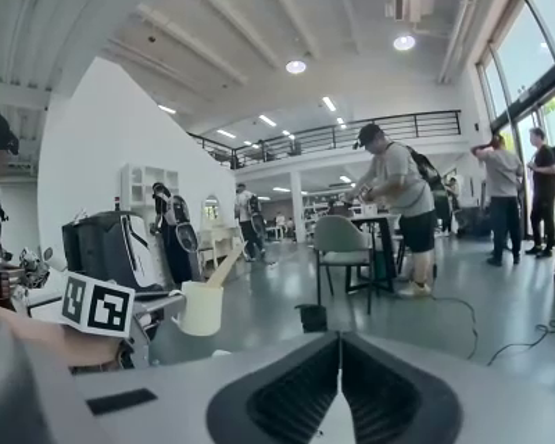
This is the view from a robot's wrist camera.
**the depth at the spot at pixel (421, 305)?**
1.35 metres

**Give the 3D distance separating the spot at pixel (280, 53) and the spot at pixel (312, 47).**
1.19 metres

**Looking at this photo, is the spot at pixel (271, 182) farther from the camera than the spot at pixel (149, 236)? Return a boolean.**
True

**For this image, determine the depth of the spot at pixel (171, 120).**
3.96 metres

